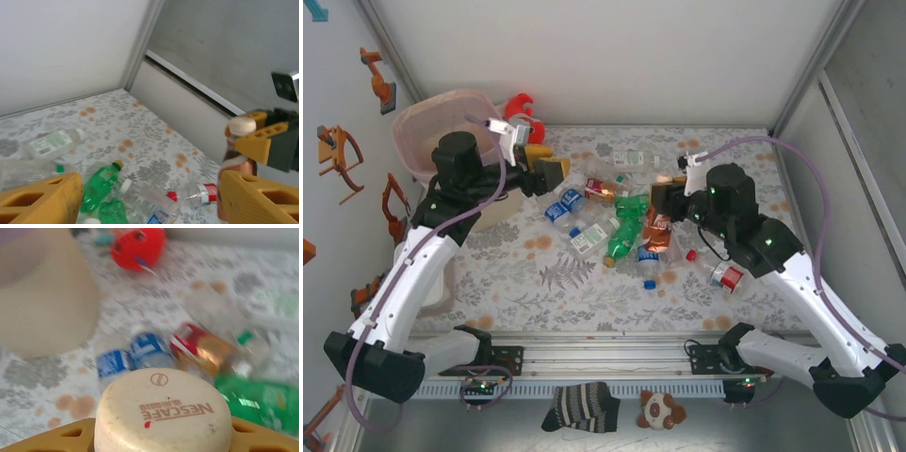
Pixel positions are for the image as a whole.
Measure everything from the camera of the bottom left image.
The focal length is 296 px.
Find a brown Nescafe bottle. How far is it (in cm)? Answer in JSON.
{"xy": [163, 422], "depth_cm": 6.5}
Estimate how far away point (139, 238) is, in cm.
63.2
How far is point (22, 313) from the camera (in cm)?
48.9
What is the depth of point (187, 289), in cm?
61.5
